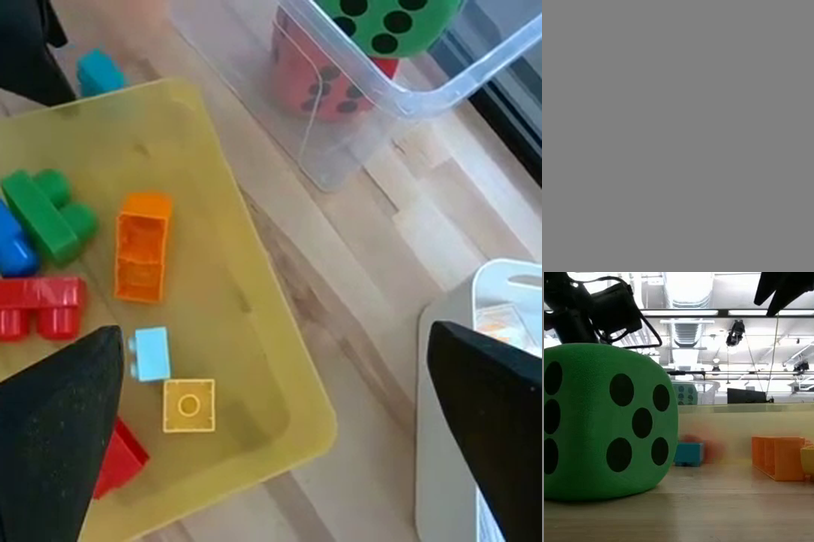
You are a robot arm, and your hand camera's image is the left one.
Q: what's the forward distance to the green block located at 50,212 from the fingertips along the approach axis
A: roughly 21.8 centimetres
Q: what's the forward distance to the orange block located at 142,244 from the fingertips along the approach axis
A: roughly 21.4 centimetres
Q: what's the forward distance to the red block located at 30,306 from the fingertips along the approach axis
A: roughly 18.0 centimetres
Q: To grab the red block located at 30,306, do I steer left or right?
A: left
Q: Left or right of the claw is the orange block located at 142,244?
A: left
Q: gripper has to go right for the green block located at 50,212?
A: no
